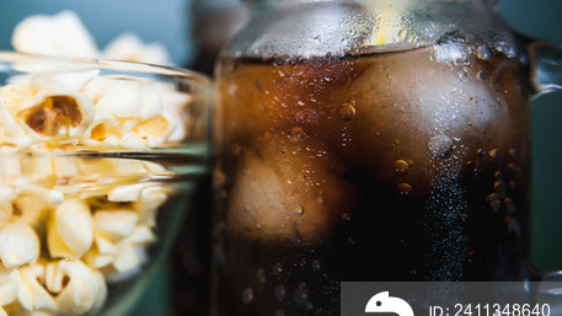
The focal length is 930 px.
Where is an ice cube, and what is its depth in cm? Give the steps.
Location: (423, 113)
Opposite edges: (347, 134), (501, 92)
Size in pixels = sqrt((501 - 347)**2 + (134 - 92)**2) = 160 px
True size ~ 3.9 cm
Distance = focal length * true size / size in pixels = 930 * 3.9 / 160 = 22.7 cm
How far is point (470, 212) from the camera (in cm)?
22.7
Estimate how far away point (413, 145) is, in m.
0.223
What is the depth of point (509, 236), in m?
0.236
